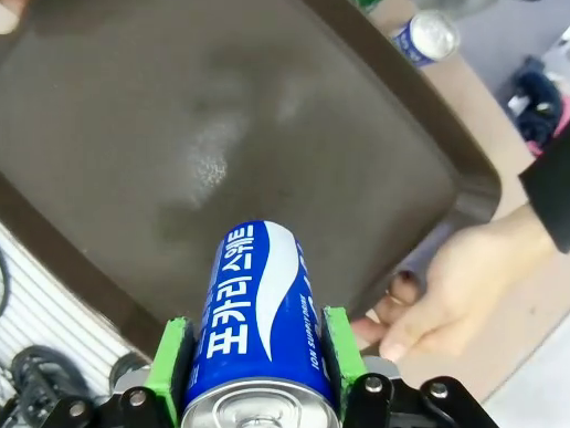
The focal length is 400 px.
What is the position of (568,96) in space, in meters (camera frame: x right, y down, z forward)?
(1.126, -0.480, 1.272)

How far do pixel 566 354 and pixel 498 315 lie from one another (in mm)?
1347

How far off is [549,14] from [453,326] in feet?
5.363

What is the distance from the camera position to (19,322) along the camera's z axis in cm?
65.5

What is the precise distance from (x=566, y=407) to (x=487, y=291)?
1.538m

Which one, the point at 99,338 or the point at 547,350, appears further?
the point at 547,350

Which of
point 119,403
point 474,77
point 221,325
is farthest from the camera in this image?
point 474,77

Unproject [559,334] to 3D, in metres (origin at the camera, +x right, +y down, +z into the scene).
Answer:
(1.308, 0.552, 1.531)

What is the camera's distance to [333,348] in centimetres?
12.8

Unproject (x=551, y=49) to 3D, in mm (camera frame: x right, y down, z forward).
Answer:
(1066, -672, 1263)

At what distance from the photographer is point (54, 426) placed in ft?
0.281

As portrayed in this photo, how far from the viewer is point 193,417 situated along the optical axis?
10.7 cm

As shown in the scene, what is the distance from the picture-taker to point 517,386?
1516 mm

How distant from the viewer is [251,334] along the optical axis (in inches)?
4.96

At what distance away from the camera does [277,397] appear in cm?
10.9

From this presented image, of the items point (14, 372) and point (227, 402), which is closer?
point (227, 402)

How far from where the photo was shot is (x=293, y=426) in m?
0.111

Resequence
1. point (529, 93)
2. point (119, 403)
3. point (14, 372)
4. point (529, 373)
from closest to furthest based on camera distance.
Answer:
1. point (119, 403)
2. point (14, 372)
3. point (529, 93)
4. point (529, 373)

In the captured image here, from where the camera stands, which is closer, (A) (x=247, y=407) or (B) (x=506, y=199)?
(A) (x=247, y=407)

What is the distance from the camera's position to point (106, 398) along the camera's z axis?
694 mm

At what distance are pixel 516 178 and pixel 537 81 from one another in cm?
101.5

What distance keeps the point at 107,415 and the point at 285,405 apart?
53 mm

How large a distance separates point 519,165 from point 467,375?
1.121 feet
